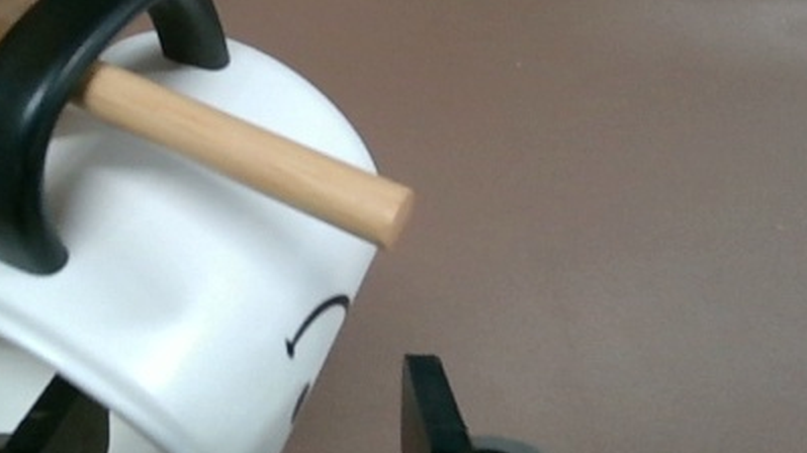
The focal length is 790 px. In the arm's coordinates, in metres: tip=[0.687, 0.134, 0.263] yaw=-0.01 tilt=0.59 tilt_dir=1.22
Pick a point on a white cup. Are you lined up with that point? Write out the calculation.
White cup: pixel (195, 308)
Spot straight below the gripper: (252, 416)
Error right in the image ≈ -0.016 m
Error up in the image ≈ 0.015 m
Image right, in the arm's axes = (cos(yaw), sin(yaw)) = (cos(-0.01), sin(-0.01)) = (1.000, -0.010)
Image up, in the arm's axes = (-sin(yaw), cos(yaw)) = (0.010, 1.000)
Move = error right * image right + error up * image up = -0.016 * (1.000, -0.010) + 0.015 * (0.010, 1.000) = (-0.016, 0.015) m
Target = tip + move = (0.687, 0.134) + (-0.016, 0.015) = (0.671, 0.149) m
Distance to move = sqrt((-0.016)^2 + 0.015^2) = 0.022 m
Lined up (within 0.02 m)? 0.022 >= 0.02, so no
